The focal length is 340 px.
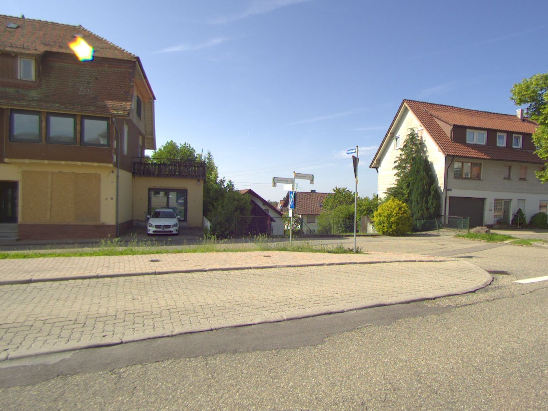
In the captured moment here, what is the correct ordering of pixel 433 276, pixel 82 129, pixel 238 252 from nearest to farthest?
pixel 433 276 < pixel 238 252 < pixel 82 129

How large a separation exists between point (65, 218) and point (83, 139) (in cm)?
431

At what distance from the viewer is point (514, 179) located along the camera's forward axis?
28.5 m

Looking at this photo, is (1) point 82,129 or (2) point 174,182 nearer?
(1) point 82,129

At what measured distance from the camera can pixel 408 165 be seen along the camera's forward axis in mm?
29158

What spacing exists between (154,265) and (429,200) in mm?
24274

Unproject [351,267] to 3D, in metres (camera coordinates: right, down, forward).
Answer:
(1.88, 1.44, 8.06)

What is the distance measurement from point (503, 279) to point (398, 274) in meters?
2.33

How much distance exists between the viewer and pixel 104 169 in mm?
19461

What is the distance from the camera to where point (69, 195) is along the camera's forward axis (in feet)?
62.6

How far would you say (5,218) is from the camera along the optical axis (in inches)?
782

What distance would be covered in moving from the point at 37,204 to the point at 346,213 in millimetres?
30470

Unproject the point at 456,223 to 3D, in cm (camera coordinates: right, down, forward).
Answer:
(1314, 122, 2380)

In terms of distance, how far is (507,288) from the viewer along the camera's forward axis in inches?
258

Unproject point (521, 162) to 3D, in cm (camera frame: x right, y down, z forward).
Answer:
(2133, -356, 2836)

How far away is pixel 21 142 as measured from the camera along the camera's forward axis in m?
17.9

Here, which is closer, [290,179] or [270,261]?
[270,261]

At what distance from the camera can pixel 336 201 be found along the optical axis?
167 feet

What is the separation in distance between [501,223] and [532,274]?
23.3 meters

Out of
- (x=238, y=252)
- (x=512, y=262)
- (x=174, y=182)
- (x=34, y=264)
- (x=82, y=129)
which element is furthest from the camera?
(x=174, y=182)

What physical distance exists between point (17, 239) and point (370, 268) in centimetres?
1827

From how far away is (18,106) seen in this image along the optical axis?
1792cm
